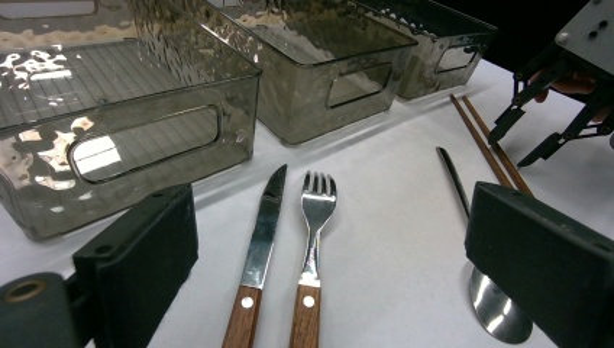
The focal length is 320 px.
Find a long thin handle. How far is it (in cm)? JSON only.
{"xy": [242, 316], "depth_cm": 16.0}
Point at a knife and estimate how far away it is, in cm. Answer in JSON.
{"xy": [265, 222], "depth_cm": 21.0}
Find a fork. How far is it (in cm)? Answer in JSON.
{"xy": [319, 197], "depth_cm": 22.3}
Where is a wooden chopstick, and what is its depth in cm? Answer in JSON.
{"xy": [501, 152], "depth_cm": 32.4}
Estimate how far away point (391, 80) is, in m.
0.314
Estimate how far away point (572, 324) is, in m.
0.064
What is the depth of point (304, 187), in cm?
23.0
